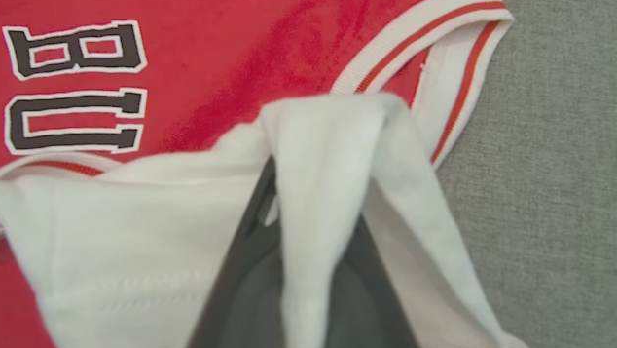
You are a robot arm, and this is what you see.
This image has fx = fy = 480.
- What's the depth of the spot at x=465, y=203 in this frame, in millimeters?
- 169 mm
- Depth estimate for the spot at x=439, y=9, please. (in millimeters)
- 177 mm
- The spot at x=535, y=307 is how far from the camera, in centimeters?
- 15.8 cm
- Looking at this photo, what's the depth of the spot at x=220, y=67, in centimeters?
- 17.8 cm
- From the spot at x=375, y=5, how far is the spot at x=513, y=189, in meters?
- 0.085 m
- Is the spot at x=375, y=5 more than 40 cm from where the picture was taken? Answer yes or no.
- no
